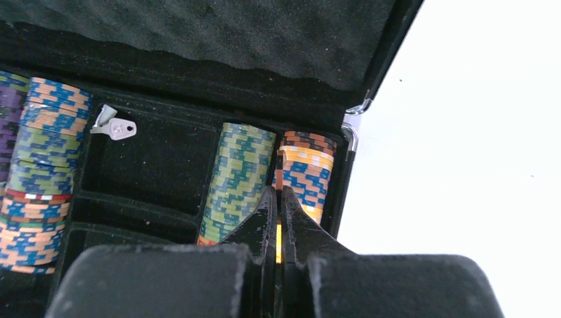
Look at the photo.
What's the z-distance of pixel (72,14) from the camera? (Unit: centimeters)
19 centimeters
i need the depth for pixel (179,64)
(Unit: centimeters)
20 centimeters
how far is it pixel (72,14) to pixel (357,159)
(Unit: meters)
0.23 meters
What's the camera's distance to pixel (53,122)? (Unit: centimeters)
20 centimeters
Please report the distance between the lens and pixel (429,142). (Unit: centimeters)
23 centimeters
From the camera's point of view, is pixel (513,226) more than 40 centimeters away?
no
